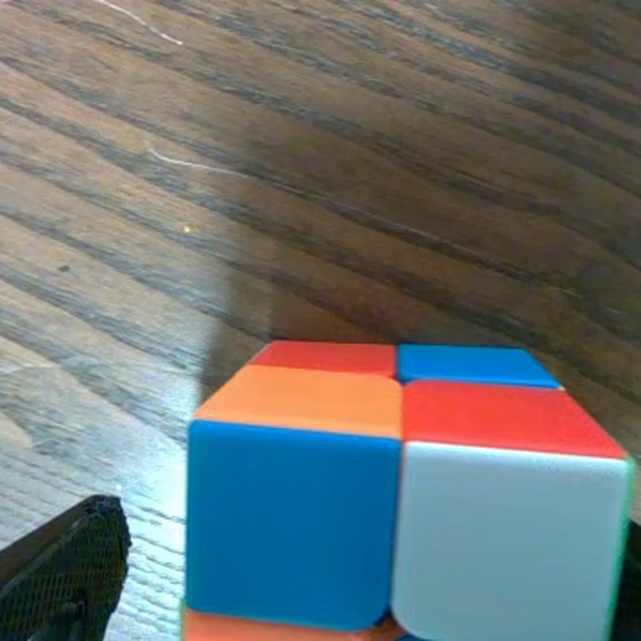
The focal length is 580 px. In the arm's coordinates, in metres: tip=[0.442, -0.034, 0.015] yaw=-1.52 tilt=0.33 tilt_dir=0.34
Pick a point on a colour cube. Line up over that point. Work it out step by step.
Colour cube: pixel (410, 482)
Spot straight below the gripper: (327, 529)
Error right in the image ≈ 0.012 m
Error up in the image ≈ 0.020 m
Image right, in the arm's axes = (cos(yaw), sin(yaw)) = (cos(-1.52), sin(-1.52)) = (0.051, -0.999)
Image up, in the arm's axes = (-sin(yaw), cos(yaw)) = (0.999, 0.051)
Move = error right × image right + error up × image up = 0.012 × (0.051, -0.999) + 0.020 × (0.999, 0.051) = (0.021, -0.011) m
Target = tip + move = (0.442, -0.034) + (0.021, -0.011) = (0.463, -0.045) m
Length of the move = √(0.021² + (-0.011)²) = 0.024 m
Lined up to begin with (within 0.02 m)? 0.024 ≥ 0.02, so no
